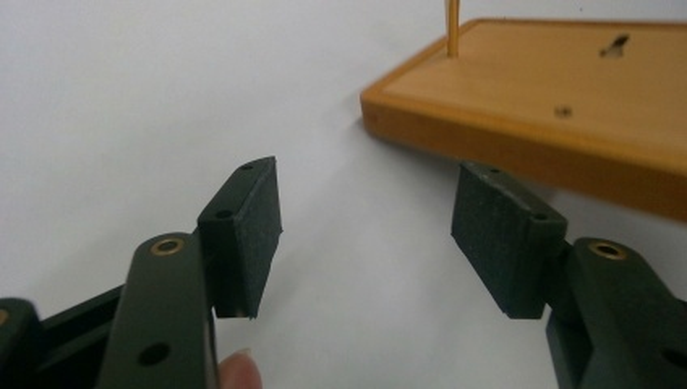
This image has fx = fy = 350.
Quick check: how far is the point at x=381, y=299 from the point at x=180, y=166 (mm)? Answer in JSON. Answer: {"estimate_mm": 103}
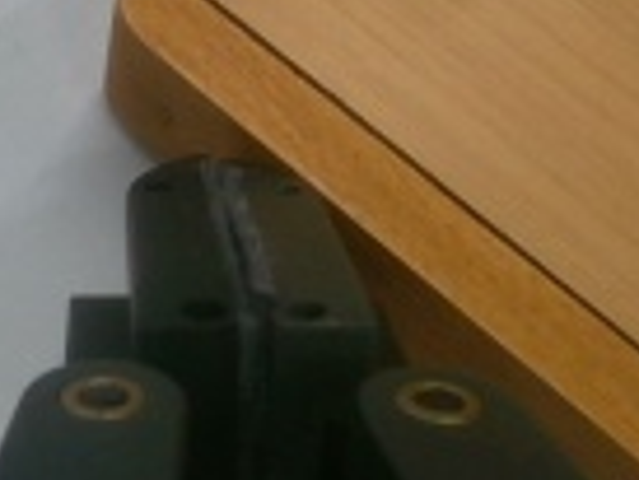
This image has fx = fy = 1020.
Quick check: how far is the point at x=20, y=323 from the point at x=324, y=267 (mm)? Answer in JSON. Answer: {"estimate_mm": 42}
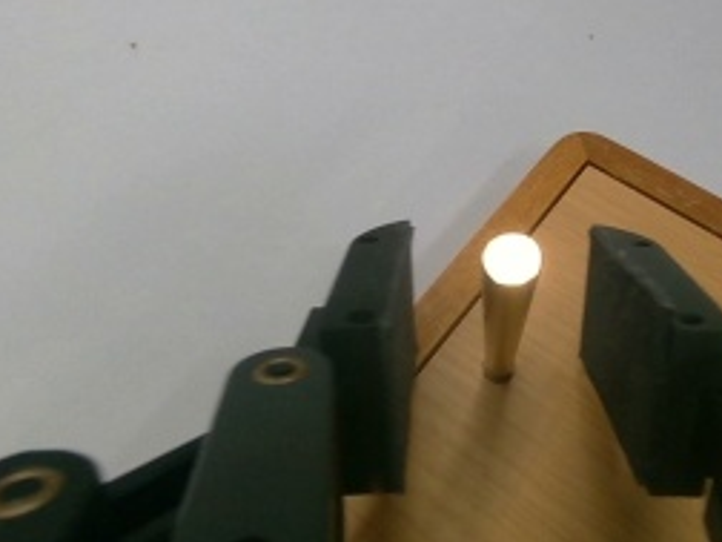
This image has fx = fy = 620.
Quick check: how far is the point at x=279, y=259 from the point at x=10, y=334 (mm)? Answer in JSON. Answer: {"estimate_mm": 61}
